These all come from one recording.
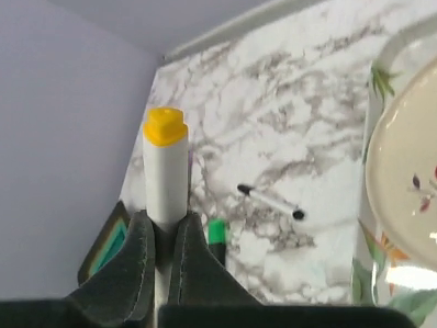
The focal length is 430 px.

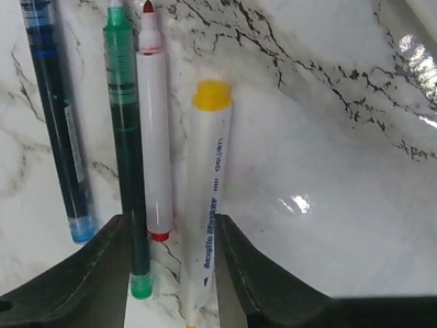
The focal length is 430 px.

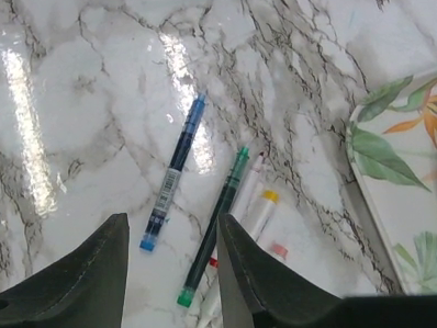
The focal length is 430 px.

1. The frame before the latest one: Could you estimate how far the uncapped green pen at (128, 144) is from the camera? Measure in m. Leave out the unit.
0.147
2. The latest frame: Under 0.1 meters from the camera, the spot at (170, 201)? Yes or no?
No.
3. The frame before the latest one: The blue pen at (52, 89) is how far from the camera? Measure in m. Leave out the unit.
0.142
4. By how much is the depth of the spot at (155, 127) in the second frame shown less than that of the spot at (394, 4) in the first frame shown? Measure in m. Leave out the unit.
0.351
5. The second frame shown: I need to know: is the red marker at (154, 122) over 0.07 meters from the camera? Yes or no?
Yes.
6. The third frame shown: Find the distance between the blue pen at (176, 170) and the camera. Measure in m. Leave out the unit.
0.295
